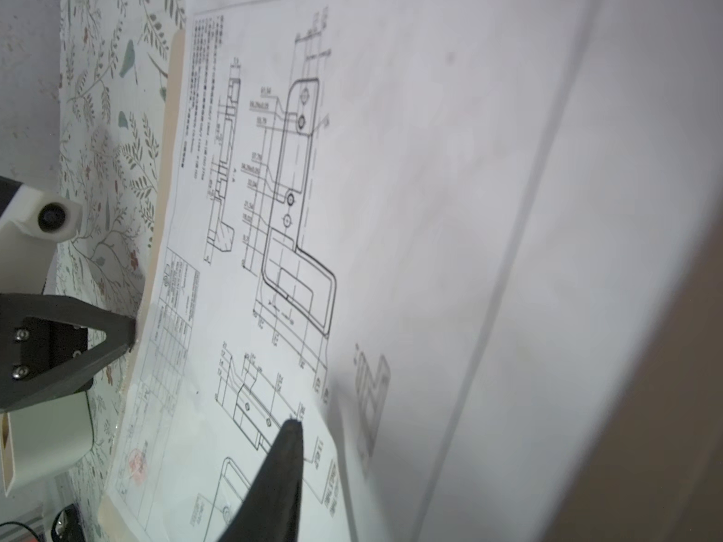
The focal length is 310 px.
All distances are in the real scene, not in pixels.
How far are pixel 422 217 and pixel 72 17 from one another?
1.417ft

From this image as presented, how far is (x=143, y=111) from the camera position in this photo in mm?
192

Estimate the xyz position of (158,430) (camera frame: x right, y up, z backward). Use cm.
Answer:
(-13.3, -9.7, -19.2)

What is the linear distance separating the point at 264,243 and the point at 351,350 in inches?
2.15

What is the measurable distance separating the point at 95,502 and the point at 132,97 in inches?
15.57

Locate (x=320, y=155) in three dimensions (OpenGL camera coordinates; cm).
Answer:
(-1.4, 3.6, -10.0)

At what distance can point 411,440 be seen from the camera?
0.089 m

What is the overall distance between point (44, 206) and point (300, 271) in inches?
8.45

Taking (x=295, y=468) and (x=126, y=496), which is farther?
(x=126, y=496)

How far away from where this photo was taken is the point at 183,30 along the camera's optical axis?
0.508 feet

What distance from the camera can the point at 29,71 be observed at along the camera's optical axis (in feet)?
1.126

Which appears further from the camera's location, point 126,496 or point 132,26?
point 126,496

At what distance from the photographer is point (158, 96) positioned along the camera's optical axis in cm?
17.8

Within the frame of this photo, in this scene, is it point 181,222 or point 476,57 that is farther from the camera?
point 181,222

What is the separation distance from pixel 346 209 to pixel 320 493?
0.313 ft

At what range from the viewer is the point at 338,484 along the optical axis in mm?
107

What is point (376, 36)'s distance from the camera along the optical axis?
0.271 feet

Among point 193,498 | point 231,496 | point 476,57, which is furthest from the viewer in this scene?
point 193,498

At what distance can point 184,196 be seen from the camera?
16.2 cm

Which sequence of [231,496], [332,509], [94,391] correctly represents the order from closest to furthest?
[332,509] < [231,496] < [94,391]

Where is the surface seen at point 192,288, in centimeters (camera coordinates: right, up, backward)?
(-9.1, -0.9, -15.9)

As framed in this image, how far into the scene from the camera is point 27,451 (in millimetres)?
273

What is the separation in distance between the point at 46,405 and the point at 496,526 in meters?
0.417
